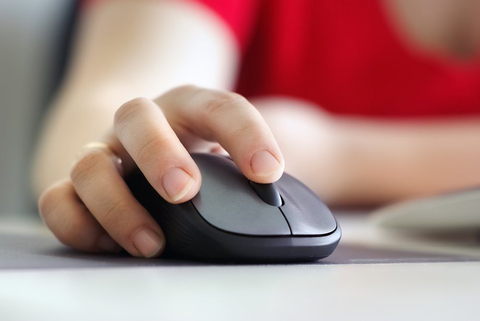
From the gold ring at [103, 147] to the black computer mouse at [242, 217] it is 0.081 m.
Of the gold ring and the black computer mouse at [242, 217], the more remote from the camera is the gold ring.
